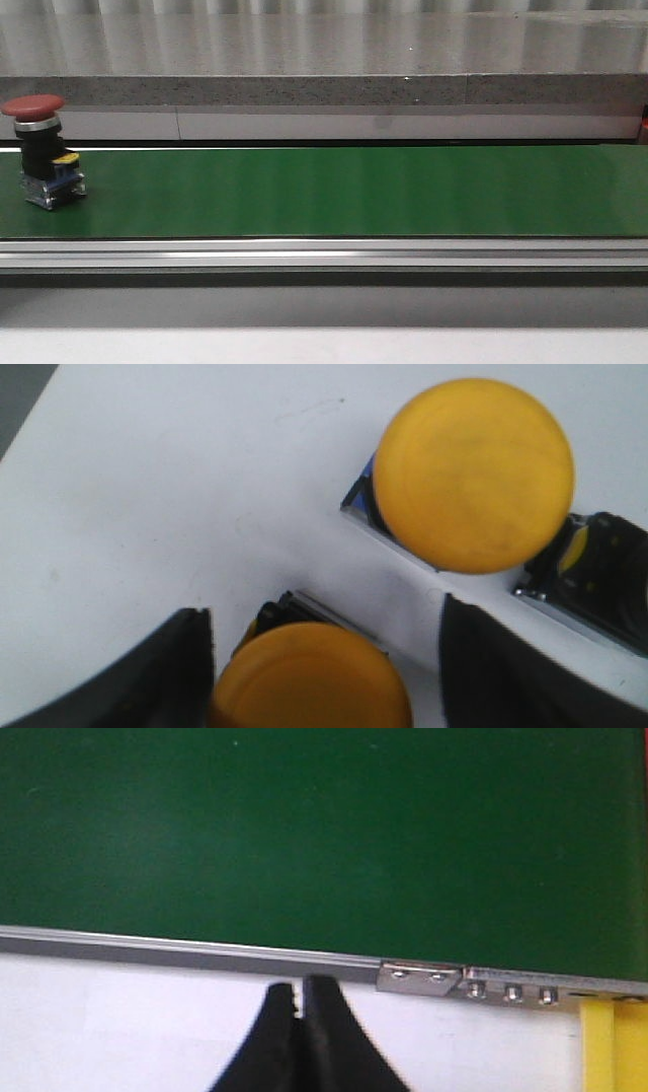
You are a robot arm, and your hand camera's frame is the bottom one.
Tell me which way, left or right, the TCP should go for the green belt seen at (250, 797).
left
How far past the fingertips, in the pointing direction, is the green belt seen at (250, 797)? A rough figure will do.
around 20 cm
